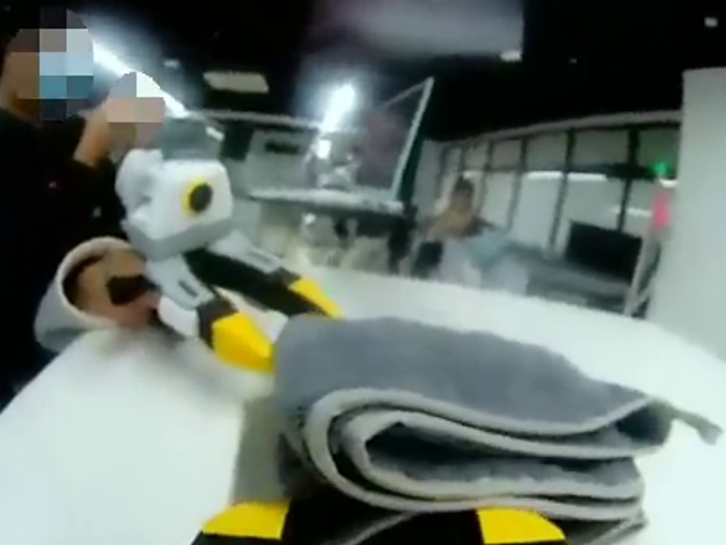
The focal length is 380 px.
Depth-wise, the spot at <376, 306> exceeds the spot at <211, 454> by 339 millimetres.
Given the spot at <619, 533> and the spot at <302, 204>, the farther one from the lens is the spot at <302, 204>.
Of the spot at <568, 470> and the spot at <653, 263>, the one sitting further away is the spot at <653, 263>.
